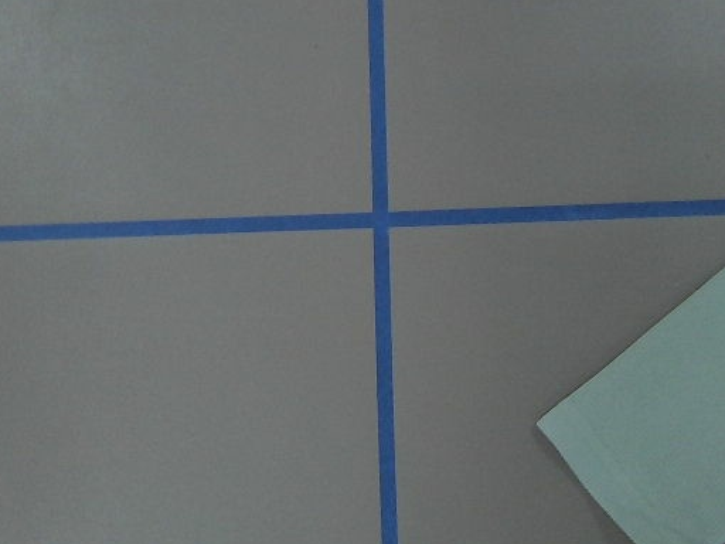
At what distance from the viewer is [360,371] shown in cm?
40.8

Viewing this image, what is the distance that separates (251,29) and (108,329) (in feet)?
0.700

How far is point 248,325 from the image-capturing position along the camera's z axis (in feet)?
1.360

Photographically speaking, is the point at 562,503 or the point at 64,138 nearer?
the point at 562,503

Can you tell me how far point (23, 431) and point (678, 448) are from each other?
405mm

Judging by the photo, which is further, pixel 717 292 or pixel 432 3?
pixel 432 3

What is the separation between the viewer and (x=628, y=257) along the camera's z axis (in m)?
0.405

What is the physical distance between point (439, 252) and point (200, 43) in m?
0.207

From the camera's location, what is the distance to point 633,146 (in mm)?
410

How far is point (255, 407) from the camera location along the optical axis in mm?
410

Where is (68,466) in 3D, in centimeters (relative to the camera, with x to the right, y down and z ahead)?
(-18.3, 12.2, 41.4)

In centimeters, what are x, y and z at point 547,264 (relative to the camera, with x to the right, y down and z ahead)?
(11.5, -0.5, 40.7)

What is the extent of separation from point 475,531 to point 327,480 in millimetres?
94

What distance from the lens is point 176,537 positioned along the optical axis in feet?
1.335

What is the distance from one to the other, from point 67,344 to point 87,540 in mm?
122

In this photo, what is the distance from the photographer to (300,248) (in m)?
0.417

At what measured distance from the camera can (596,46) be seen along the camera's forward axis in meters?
0.416

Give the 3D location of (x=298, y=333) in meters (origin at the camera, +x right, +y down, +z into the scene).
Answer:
(-0.040, 0.039, 0.412)

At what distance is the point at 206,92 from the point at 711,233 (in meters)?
0.331

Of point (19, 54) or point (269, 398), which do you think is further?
point (19, 54)

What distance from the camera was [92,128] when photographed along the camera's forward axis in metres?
0.431
